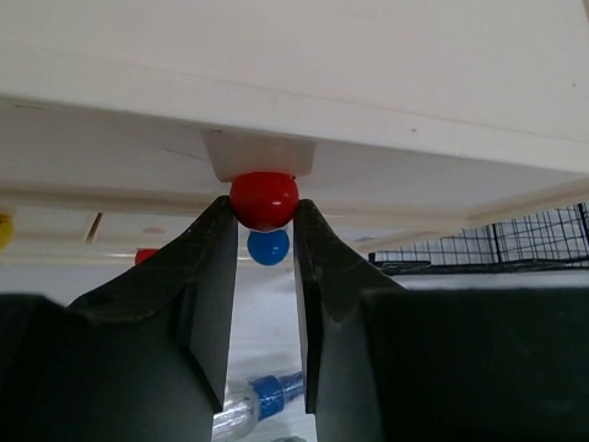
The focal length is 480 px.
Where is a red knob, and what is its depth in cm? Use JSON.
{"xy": [263, 197], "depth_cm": 12.6}
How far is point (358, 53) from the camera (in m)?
0.110
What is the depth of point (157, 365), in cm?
6.3
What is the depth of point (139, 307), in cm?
6.9
